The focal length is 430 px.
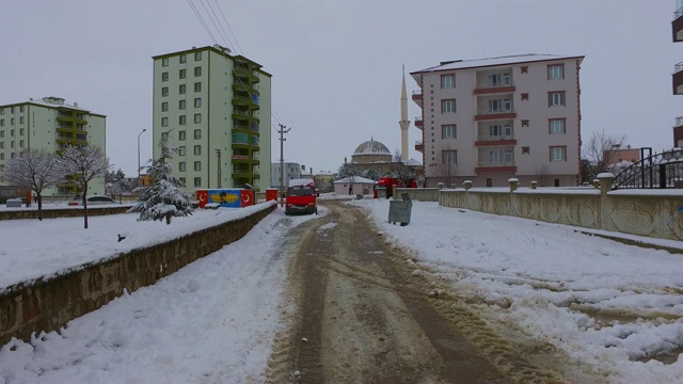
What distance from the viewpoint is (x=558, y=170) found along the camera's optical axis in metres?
48.0

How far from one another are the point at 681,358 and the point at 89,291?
6568 millimetres

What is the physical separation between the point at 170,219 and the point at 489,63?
41.9 meters

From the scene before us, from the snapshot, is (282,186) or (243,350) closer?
(243,350)

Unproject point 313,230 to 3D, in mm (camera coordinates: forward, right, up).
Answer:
(18922, -1244, -1713)

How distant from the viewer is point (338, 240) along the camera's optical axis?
1530 centimetres

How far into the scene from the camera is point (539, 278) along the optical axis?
26.6ft

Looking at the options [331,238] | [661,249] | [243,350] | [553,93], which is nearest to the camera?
[243,350]

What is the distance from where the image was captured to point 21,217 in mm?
31594

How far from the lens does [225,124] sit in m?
69.5

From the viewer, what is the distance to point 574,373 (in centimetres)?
408

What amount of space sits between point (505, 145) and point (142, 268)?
48443 millimetres

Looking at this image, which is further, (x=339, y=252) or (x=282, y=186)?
(x=282, y=186)

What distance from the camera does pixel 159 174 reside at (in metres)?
22.2

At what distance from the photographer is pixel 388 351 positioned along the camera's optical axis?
4.75m

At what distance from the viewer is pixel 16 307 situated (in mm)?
3998

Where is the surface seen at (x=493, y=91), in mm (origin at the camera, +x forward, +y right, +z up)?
(49344, 17439, 11565)

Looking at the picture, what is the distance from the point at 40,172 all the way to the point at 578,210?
48.7 metres

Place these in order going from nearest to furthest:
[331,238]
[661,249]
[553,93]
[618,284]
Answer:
[618,284], [661,249], [331,238], [553,93]

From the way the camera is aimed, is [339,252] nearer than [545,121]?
Yes

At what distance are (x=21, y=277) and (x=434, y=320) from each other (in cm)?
478

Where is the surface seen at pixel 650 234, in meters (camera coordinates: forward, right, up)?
(10.83, 7.77, -1.06)

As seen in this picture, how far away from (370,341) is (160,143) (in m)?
20.5
